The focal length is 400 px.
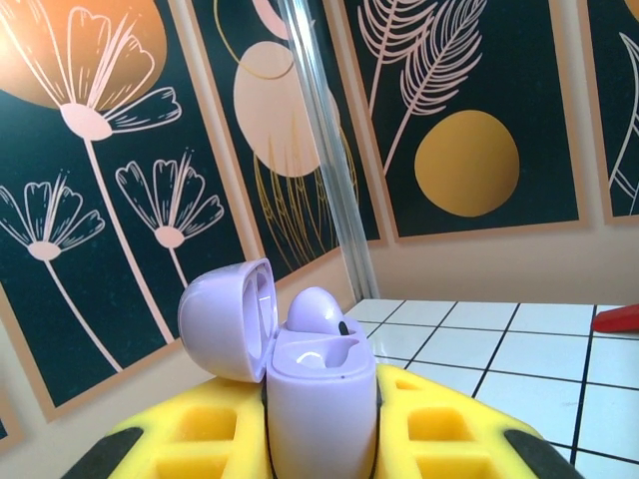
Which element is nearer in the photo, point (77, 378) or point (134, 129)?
point (77, 378)

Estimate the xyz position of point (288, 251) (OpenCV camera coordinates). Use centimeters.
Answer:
(-5.4, 1.9, 71.8)

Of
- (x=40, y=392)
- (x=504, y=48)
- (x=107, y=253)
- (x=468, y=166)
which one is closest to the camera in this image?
(x=40, y=392)

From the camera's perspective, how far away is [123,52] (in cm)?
51.0

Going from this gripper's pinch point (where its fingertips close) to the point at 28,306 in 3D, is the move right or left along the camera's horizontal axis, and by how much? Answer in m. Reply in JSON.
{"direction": "left", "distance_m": 0.306}

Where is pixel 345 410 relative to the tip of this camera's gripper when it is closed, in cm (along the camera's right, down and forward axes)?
(0.3, -0.7, -3.1)

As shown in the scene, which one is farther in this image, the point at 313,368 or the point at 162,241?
the point at 162,241

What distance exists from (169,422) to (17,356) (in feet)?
1.47

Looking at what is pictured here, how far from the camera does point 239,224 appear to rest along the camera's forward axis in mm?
638

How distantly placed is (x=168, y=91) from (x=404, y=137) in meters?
0.41

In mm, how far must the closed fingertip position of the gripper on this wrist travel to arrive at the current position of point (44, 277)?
445

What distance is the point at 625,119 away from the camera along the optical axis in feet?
1.74

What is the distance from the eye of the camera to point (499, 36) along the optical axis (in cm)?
58.6

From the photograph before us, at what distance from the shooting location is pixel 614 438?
34.1cm

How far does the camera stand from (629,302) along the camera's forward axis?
57.5 centimetres

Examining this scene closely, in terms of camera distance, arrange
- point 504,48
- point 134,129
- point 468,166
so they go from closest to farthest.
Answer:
1. point 134,129
2. point 504,48
3. point 468,166

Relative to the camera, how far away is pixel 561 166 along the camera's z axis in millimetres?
590

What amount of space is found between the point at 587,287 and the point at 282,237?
0.50m

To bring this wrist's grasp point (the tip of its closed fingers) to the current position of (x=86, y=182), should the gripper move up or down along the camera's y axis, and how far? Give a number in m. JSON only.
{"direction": "up", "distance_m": 0.105}

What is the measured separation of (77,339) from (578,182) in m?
0.70

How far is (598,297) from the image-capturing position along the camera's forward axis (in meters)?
0.60

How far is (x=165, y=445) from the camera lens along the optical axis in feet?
0.20

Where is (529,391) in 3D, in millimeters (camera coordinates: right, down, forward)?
(230, 163, 424)

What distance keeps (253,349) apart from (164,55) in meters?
0.60

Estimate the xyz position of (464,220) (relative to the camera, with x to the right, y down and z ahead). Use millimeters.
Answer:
(263, -39, 703)

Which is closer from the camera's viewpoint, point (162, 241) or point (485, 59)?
point (162, 241)

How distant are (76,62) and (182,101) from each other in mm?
140
